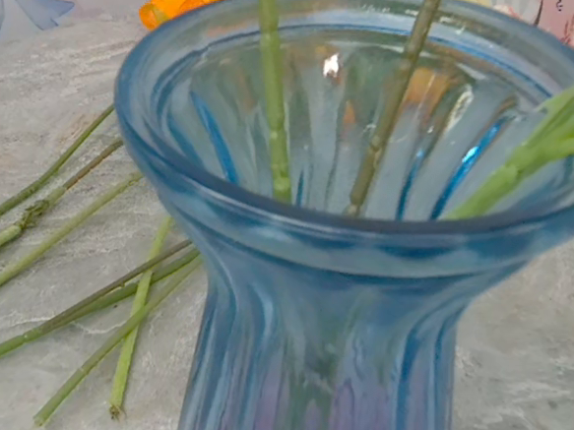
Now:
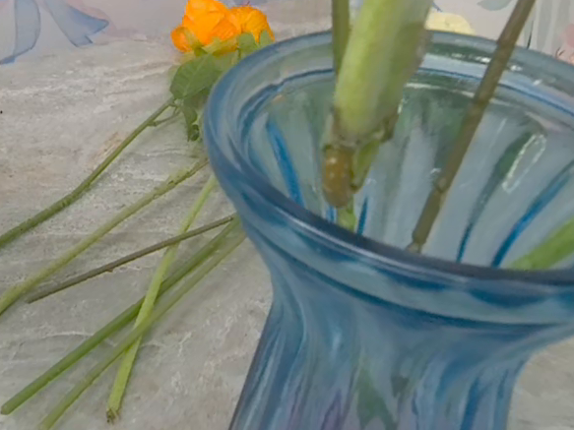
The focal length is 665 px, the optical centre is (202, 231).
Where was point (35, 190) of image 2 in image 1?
[2, 177]
